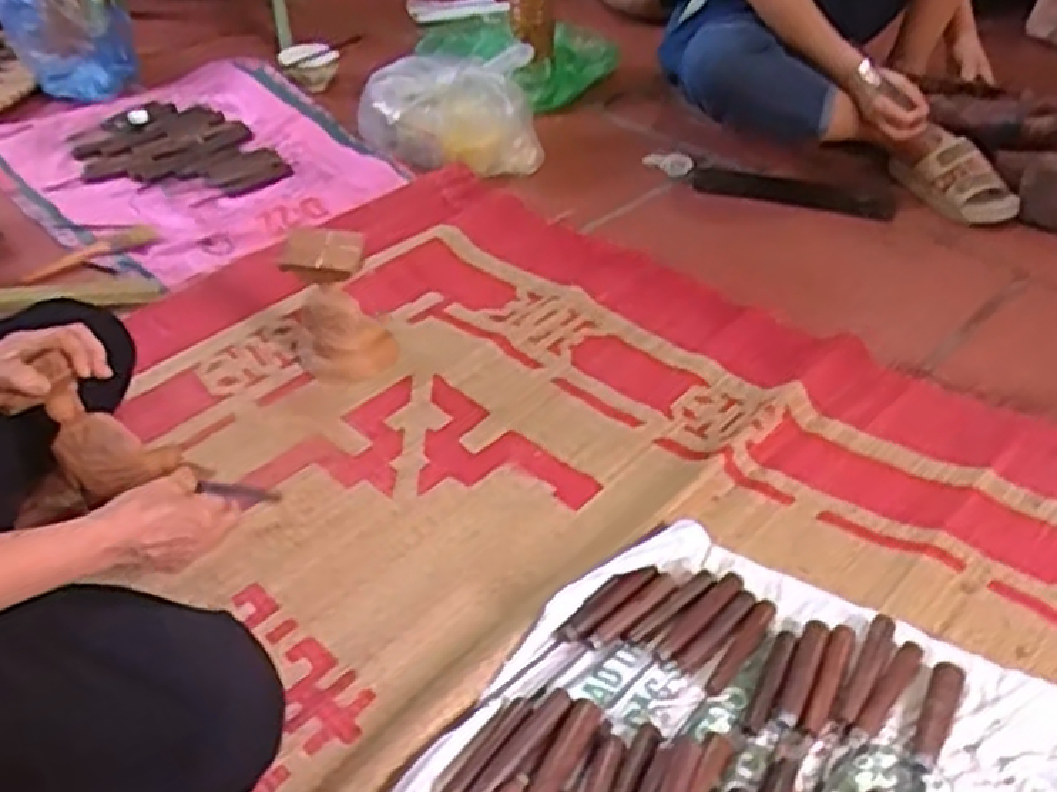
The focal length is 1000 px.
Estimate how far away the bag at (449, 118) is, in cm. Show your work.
Edges: (356, 114), (533, 115)
Physical size ≈ 28.3 cm
Apparent size = √((533 - 356)² + (115 - 114)²) = 177 px
Depth = focal length · physical size / apparent size = 1000 · 28.3 / 177 = 159.9 cm
